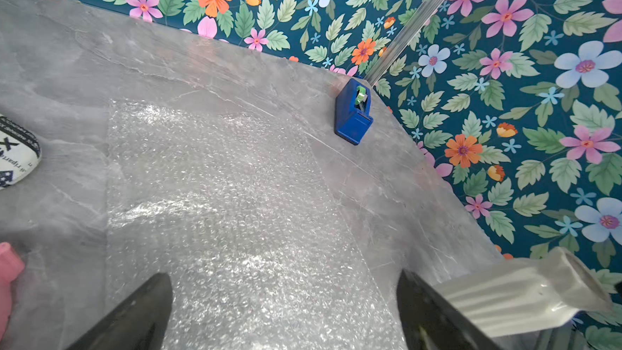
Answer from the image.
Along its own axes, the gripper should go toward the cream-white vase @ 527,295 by 9.2 inches right and 5.3 inches down.
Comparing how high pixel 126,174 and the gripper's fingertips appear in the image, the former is higher.
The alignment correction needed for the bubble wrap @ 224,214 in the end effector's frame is 3.1 inches left and 4.0 inches down.
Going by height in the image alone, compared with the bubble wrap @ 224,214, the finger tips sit lower.
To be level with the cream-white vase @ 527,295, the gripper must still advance 3.3 inches.
